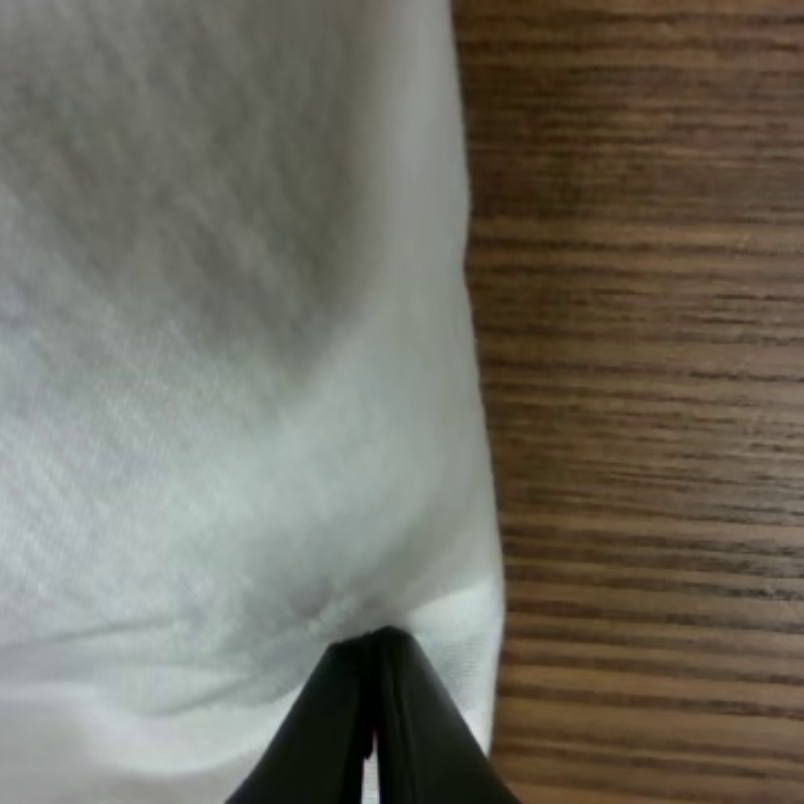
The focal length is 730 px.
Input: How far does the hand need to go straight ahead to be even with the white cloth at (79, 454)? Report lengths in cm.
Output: About 0.9 cm.
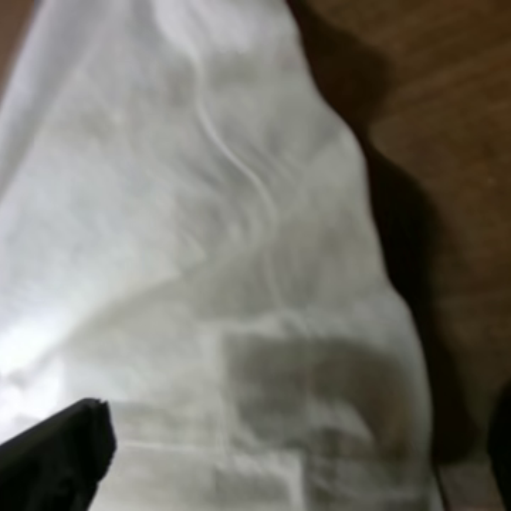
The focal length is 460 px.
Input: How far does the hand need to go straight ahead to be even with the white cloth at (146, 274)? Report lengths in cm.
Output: About 4.5 cm.
